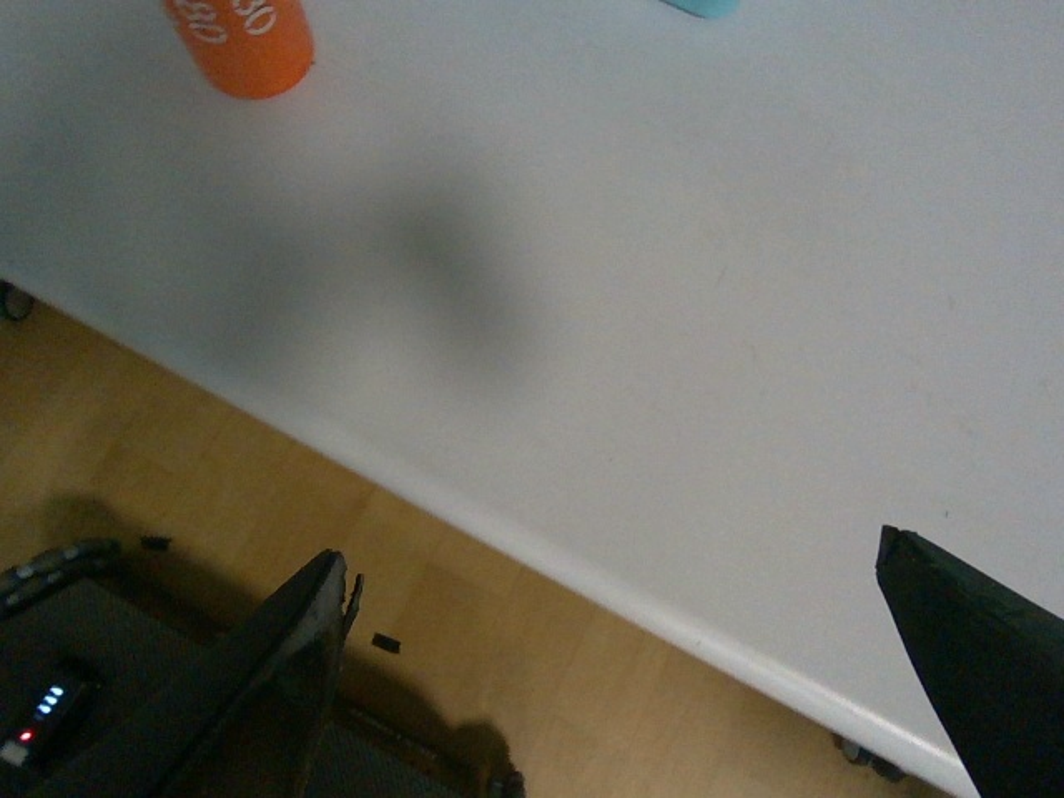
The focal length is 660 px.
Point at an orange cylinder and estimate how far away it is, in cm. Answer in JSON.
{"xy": [253, 45], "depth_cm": 22.9}
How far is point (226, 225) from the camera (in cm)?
24.2
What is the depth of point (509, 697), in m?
0.919
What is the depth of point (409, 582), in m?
0.943
